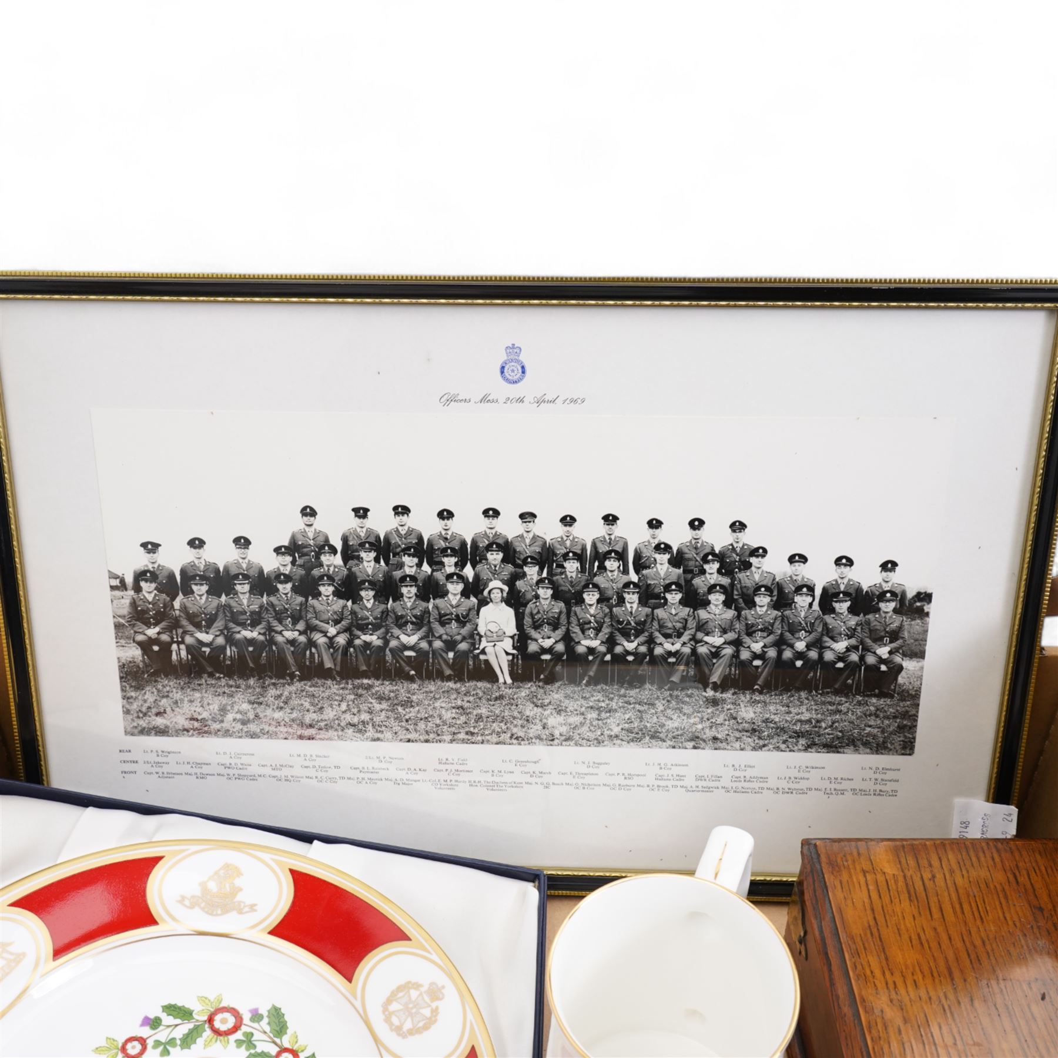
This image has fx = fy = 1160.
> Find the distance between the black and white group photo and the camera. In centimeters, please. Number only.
51
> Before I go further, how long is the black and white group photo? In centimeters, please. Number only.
36
